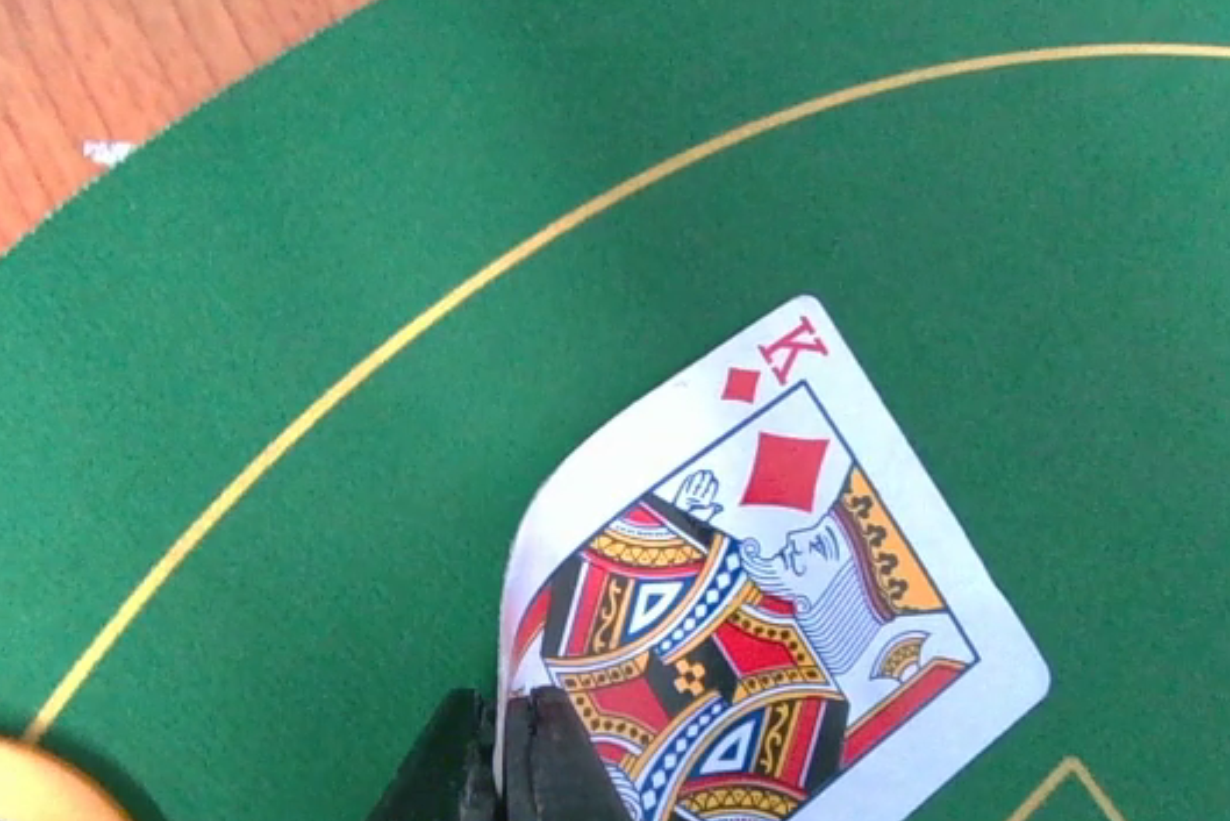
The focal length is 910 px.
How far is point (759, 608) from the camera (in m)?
0.111
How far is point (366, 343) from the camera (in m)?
0.106
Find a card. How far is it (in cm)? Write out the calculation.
Position in the image: (782, 640)
Edges: (602, 431), (924, 799)
Apparent span = sqrt((924 - 602)**2 + (799 - 431)**2) = 489 px
True span ~ 6.2 cm
Depth = focal length * true span / apparent span = 910 * 6.2 / 489 = 11.5 cm
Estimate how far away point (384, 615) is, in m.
0.103
